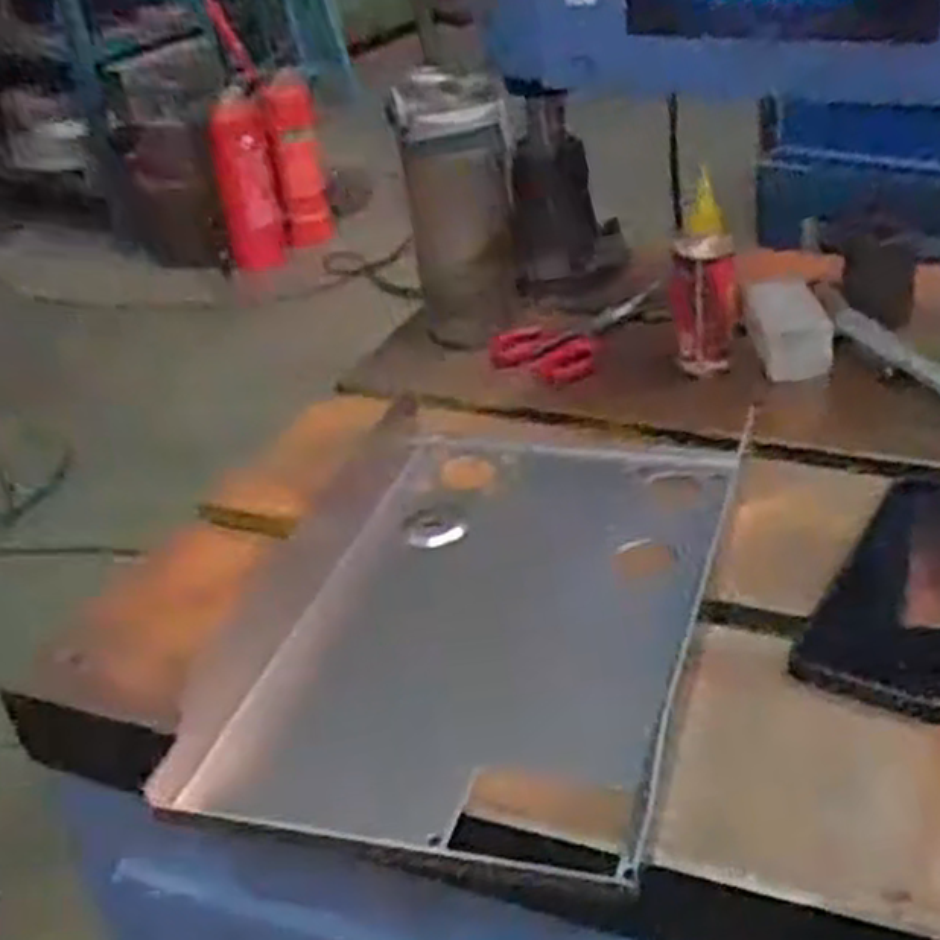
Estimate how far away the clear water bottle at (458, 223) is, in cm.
84.2
